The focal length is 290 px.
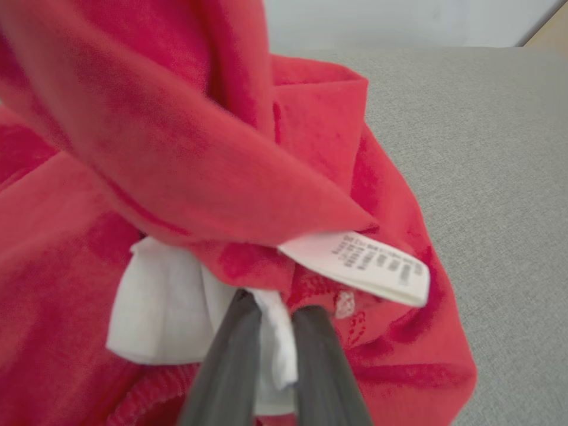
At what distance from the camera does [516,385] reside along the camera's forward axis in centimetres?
14.1

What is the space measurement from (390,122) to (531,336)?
163 mm

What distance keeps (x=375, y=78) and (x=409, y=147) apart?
7.5 centimetres

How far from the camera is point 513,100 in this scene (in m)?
0.271

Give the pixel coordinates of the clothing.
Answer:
(139, 148)

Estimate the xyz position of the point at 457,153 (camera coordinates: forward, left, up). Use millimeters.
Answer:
(215, -127, 44)

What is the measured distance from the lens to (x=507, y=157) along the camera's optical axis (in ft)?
0.739

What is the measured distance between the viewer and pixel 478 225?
18.6 cm

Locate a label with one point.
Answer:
(369, 265)

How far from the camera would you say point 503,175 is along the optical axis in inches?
8.44

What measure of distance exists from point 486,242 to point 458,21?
0.568 metres

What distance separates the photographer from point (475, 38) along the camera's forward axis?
0.595m

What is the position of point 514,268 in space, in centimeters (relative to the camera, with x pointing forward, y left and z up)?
(17.5, -14.4, -3.4)

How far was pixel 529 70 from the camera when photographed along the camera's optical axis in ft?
1.057

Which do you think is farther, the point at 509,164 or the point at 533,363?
the point at 509,164

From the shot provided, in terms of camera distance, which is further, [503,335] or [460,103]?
[460,103]

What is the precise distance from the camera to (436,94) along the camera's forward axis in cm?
24.9

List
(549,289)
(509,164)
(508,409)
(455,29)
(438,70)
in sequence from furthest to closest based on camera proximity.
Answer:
(455,29) > (438,70) > (509,164) > (549,289) > (508,409)

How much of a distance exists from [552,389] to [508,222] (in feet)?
0.335
